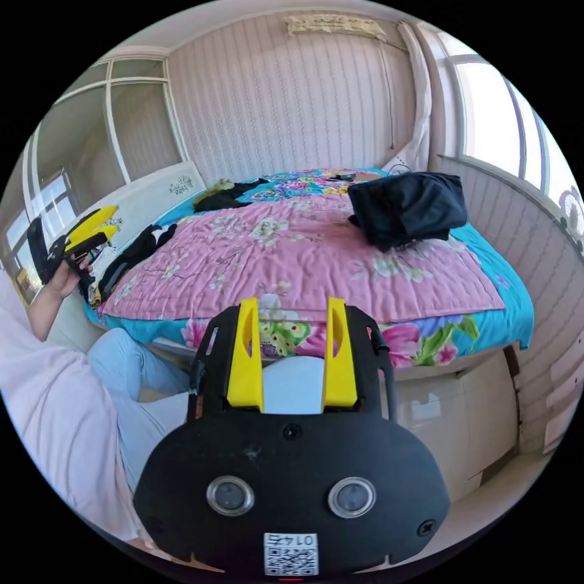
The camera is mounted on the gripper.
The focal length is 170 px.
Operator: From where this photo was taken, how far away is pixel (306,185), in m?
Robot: 1.169 meters
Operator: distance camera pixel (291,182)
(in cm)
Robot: 131.5 centimeters
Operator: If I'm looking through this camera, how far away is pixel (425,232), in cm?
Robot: 38.7 centimeters
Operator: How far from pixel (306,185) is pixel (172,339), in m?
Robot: 1.338 meters
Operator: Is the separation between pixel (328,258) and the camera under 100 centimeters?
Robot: yes
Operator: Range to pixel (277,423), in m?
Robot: 0.046 meters
